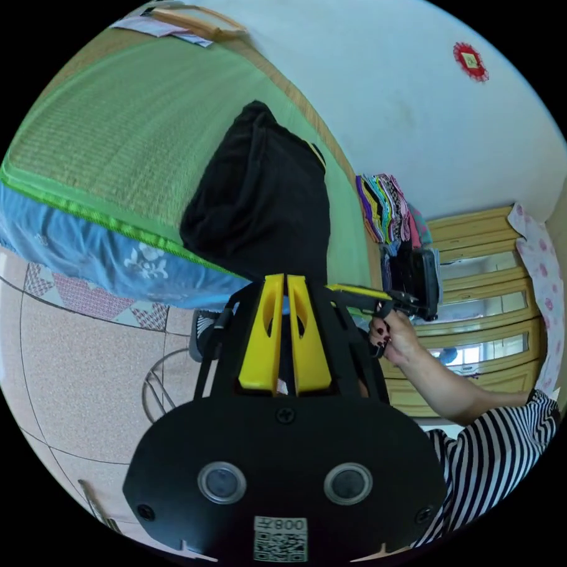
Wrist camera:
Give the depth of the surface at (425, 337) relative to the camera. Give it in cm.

138.5 centimetres

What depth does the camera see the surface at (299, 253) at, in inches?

13.5 inches

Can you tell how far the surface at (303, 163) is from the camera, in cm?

44.0 centimetres

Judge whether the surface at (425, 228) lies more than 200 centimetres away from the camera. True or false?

False

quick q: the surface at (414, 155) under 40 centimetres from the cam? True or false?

False

